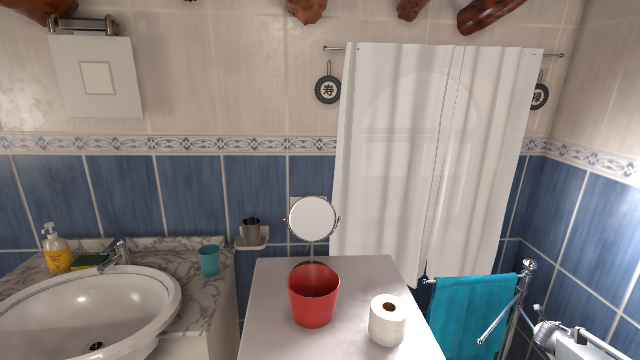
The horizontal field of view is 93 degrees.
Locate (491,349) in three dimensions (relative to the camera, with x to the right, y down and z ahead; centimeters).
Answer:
(74.6, 73.7, 133.5)

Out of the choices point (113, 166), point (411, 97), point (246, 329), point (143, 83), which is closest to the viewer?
point (246, 329)

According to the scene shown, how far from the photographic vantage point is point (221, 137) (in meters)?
1.234

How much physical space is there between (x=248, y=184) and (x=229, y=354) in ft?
2.392

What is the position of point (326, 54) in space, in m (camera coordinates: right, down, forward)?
(0.025, -0.476, 1.163)

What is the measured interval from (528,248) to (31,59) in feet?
7.190

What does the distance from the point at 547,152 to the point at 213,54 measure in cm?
145.4

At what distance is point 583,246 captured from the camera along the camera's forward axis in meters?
1.190

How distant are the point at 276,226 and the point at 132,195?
0.615 metres

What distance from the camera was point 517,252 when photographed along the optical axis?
1.542 meters

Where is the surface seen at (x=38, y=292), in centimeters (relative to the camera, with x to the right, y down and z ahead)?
(-97.9, 39.1, 106.8)

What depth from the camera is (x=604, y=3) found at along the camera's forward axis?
1.104 metres

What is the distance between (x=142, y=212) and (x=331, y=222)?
82.4 cm

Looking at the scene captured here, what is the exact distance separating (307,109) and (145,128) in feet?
2.092

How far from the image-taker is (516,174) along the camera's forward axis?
4.592 ft

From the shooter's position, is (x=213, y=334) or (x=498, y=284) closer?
(x=213, y=334)

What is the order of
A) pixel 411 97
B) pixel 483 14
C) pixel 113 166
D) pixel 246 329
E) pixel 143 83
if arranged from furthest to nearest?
pixel 411 97, pixel 113 166, pixel 143 83, pixel 483 14, pixel 246 329

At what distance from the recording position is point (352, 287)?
3.744ft

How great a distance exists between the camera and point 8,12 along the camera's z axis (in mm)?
1037

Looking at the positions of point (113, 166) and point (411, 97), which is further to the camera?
point (411, 97)

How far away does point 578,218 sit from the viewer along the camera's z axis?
3.969 feet

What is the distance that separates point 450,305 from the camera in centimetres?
123.4

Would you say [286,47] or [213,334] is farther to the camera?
[286,47]
